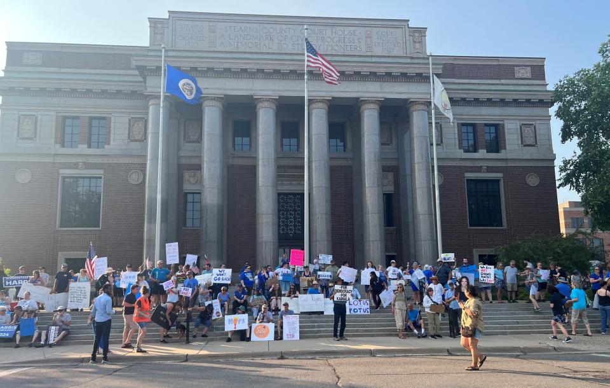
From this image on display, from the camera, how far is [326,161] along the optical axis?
3011 centimetres

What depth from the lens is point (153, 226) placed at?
93.7ft

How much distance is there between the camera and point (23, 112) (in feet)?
109

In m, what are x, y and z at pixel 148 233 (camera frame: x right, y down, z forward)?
(-8.79, 2.19, 28.58)

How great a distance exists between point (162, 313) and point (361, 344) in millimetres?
6483

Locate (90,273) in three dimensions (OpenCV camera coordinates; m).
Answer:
(-9.56, 3.53, 22.70)

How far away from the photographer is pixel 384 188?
115 feet

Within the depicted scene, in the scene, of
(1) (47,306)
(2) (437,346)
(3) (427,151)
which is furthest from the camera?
(3) (427,151)

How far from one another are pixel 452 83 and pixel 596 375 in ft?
95.8

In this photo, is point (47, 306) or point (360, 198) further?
point (360, 198)

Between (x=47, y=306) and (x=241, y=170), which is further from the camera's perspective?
(x=241, y=170)

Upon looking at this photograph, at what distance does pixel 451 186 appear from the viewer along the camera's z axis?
3581cm

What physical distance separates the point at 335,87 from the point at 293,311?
16.8 m

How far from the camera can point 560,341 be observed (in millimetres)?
16641

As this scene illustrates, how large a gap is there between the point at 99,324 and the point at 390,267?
44.0 ft

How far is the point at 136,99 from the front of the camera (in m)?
33.8

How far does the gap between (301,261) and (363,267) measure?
10.3 meters

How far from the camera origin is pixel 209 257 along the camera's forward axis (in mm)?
28281

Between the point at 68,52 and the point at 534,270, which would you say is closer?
the point at 534,270

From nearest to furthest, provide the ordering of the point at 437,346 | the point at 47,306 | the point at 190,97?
the point at 437,346 → the point at 47,306 → the point at 190,97

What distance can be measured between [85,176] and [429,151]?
2201 centimetres

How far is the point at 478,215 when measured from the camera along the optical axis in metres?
36.1

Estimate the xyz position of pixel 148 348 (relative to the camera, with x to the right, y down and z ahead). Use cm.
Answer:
(-481, 475, 1562)
